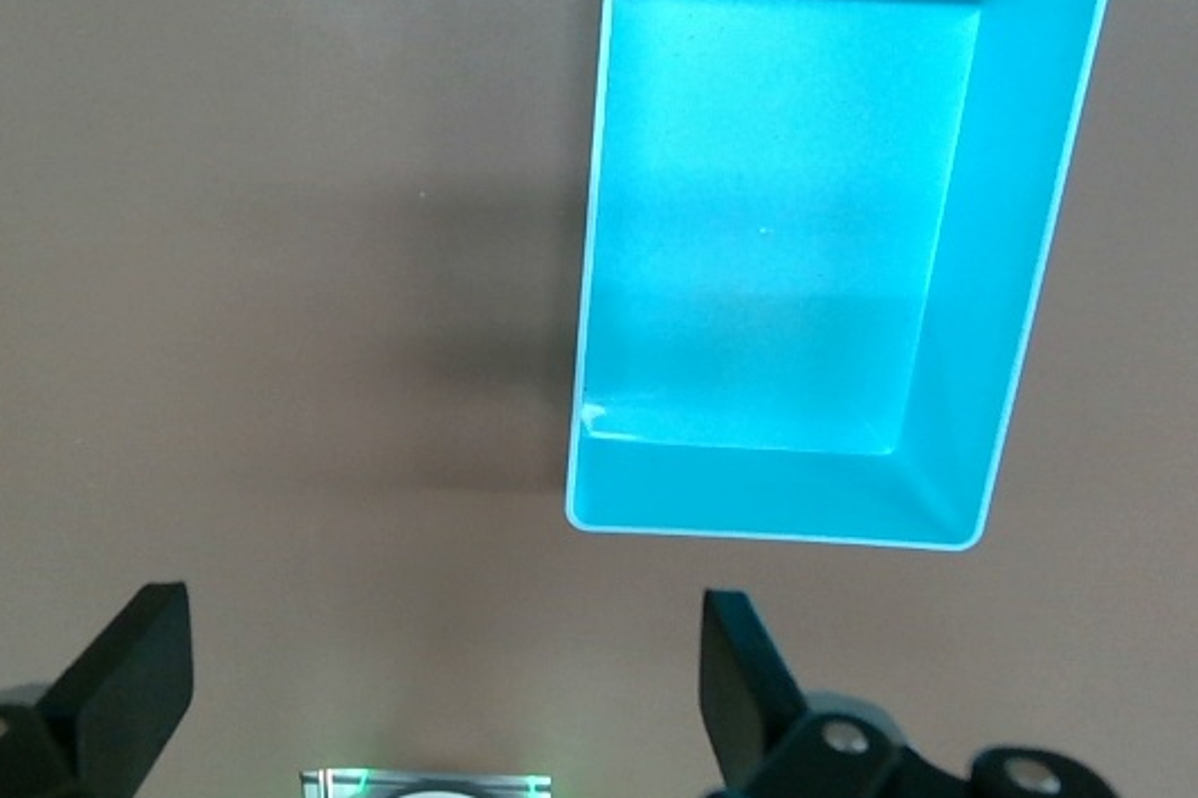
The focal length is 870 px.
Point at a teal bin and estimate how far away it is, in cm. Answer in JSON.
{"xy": [837, 129], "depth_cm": 52.9}
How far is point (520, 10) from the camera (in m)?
0.52
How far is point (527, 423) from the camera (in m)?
0.59
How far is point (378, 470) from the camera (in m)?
0.60
